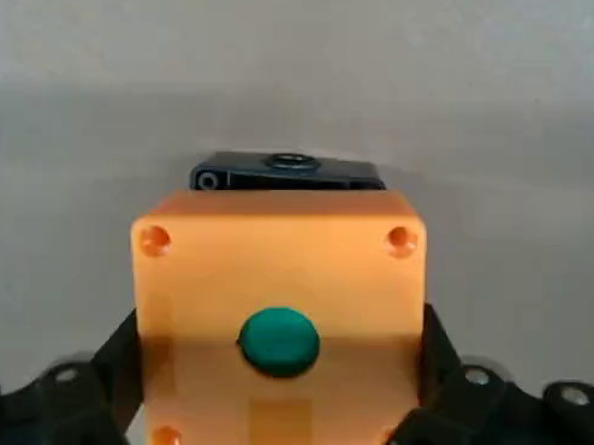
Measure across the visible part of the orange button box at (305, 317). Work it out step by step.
Physical span ~ 7.5 cm
Endpoints: (137, 317), (421, 317)
Apparent span = 421 - 137 = 284 px
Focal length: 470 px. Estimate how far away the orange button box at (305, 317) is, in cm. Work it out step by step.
Depth = focal length * physical span / apparent span = 470 * 7.5 / 284 = 12.4 cm
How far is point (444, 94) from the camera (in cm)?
18.9
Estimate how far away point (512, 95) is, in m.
0.189
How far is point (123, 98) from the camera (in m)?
0.192
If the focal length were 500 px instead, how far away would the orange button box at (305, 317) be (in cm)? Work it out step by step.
Depth = focal length * physical span / apparent span = 500 * 7.5 / 284 = 13.2 cm
